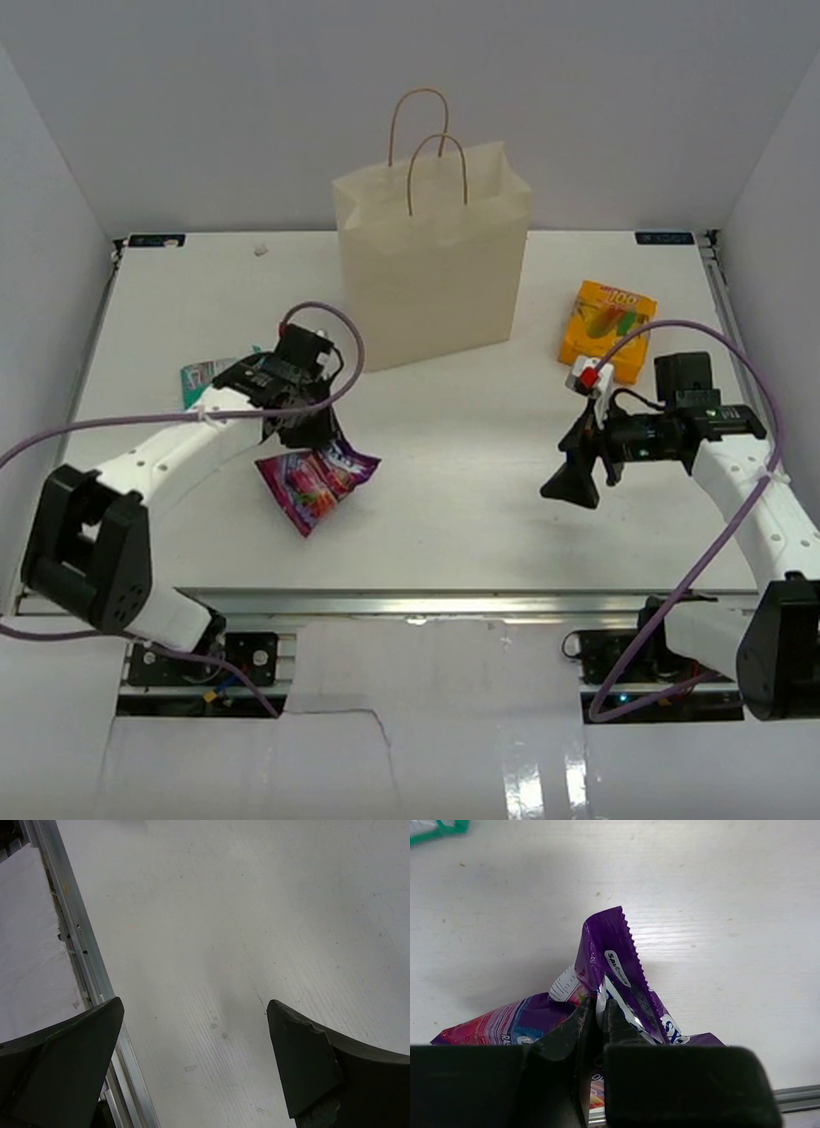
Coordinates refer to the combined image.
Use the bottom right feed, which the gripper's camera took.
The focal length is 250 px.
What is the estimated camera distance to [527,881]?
177 millimetres

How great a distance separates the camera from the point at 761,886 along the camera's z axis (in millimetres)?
203

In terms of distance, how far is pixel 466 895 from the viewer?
0.576ft

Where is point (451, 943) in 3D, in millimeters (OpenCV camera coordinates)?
(-119, -25, 188)

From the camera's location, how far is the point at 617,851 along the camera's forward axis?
0.581ft

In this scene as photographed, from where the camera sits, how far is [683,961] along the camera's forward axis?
222mm

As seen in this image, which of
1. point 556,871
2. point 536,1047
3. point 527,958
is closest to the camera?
point 536,1047

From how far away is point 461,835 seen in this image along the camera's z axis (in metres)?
0.160

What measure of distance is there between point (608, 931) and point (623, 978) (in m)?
0.027

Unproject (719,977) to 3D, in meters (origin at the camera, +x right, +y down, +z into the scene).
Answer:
(0.103, 0.001, 0.234)

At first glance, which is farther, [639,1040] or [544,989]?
[544,989]

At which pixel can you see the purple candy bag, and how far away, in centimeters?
[614,971], 13.2 centimeters

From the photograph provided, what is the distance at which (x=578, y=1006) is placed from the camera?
12.7 cm

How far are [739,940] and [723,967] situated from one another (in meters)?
0.027

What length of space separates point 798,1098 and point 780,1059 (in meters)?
0.092

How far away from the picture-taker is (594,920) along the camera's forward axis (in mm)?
121

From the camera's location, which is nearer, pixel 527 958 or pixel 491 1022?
pixel 491 1022

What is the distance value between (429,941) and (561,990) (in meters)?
0.113
